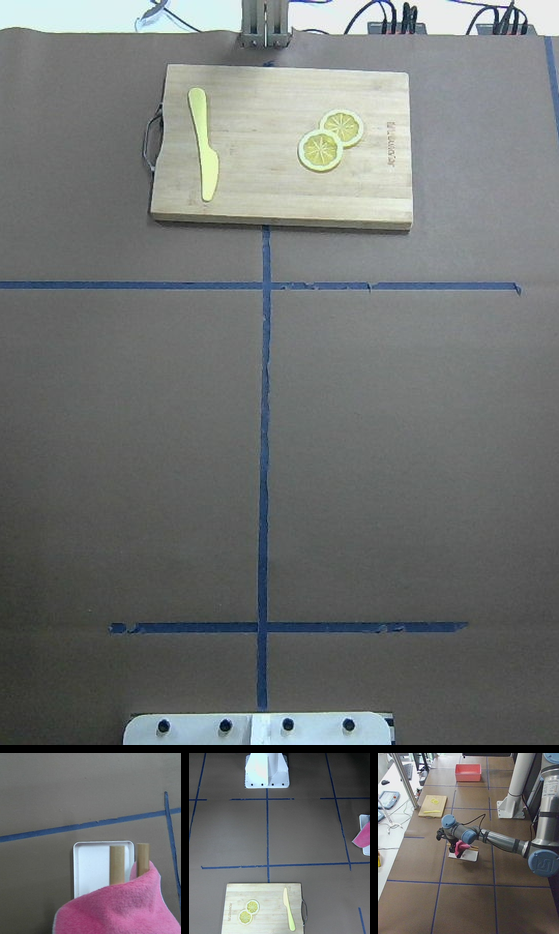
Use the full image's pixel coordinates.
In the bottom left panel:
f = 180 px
Q: From this vantage point, how far off is the point at (97, 801)?
A: 50 cm
B: 133 cm
C: 31 cm
D: 82 cm
A: C: 31 cm
Q: Estimate the true distance between the point at (101, 879) and the point at (148, 794).
A: 18 cm
B: 34 cm
C: 9 cm
A: A: 18 cm
Q: How far off is the point at (83, 885) from whoever took this picture?
A: 265 cm
B: 30 cm
C: 63 cm
D: 129 cm
A: B: 30 cm
Q: Can you tell how far the point at (14, 797) is from the camera?
A: 56 cm
B: 29 cm
C: 109 cm
A: B: 29 cm
